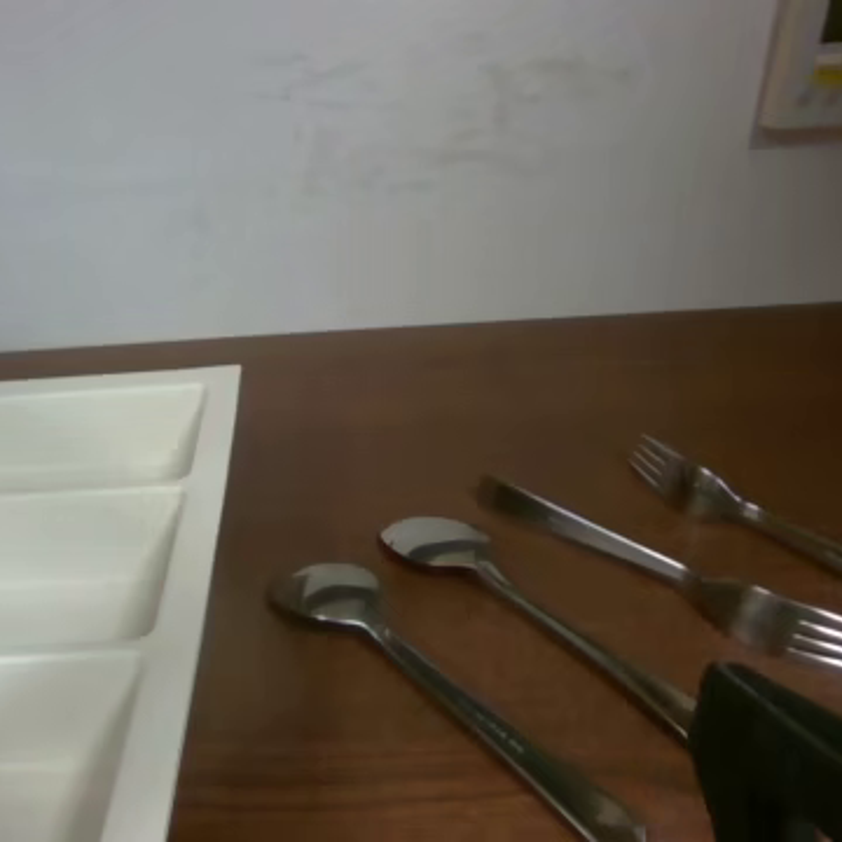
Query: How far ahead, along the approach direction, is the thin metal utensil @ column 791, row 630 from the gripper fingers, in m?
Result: Something like 0.180 m.
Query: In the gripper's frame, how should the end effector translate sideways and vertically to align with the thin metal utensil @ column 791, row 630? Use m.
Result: The in-plane displacement from the gripper axis to the thin metal utensil @ column 791, row 630 amounts to 0.196 m right and 0.141 m down.
